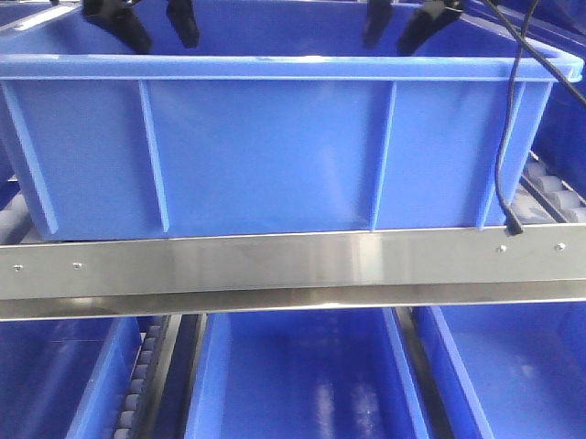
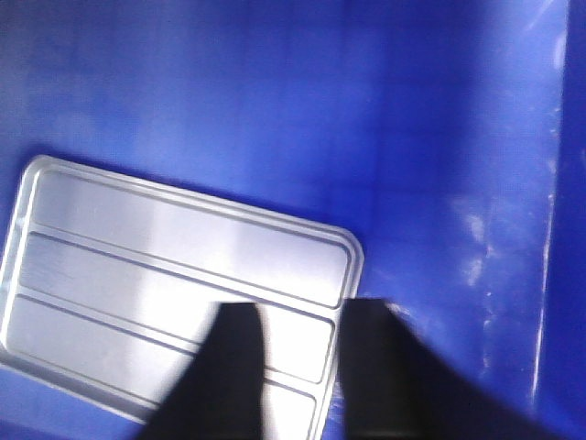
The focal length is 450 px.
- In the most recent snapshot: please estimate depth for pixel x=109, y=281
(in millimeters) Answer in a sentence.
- From the look of it, pixel x=109, y=281 is 293 millimetres from the camera.
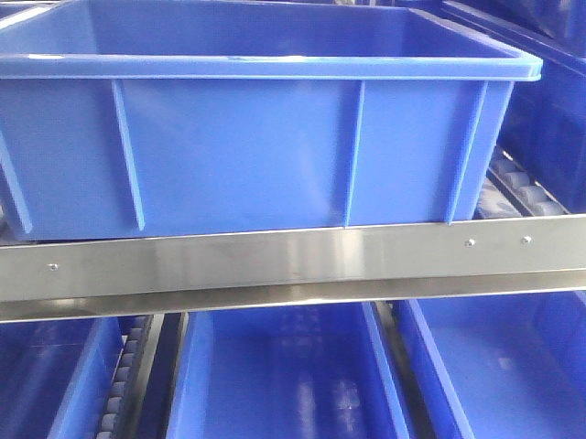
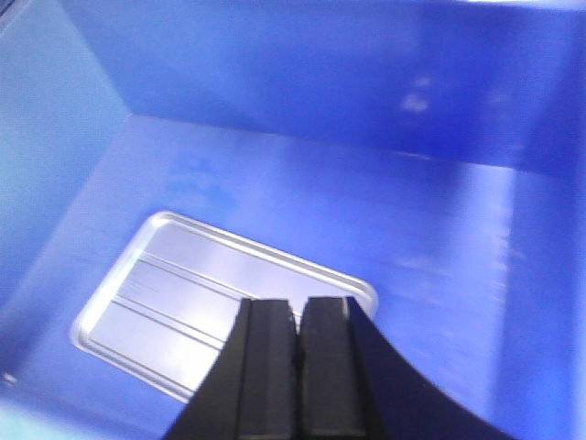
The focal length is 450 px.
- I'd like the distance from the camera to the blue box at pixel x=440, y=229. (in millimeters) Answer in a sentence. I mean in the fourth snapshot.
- The image puts the blue box at pixel x=440, y=229 at a depth of 402 millimetres.
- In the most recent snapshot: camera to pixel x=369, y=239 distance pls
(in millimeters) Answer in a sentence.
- The estimated depth of pixel x=369, y=239 from the camera is 411 millimetres.
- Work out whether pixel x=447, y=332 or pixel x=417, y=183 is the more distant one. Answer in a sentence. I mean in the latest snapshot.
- Between pixel x=447, y=332 and pixel x=417, y=183, the object deeper in the scene is pixel x=417, y=183.
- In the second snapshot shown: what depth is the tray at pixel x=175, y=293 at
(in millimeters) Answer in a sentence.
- The tray at pixel x=175, y=293 lies at roughly 280 millimetres from the camera.
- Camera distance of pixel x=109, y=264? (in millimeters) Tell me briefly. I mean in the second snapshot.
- The image puts pixel x=109, y=264 at a depth of 294 millimetres.
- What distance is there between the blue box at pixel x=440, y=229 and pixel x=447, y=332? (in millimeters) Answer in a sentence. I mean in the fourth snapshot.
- Going straight from the blue box at pixel x=440, y=229 to pixel x=447, y=332 covers 92 millimetres.
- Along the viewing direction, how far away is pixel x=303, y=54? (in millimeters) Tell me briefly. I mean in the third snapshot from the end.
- The range from the camera to pixel x=303, y=54 is 270 millimetres.
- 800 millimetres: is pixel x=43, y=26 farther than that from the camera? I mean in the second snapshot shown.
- No.
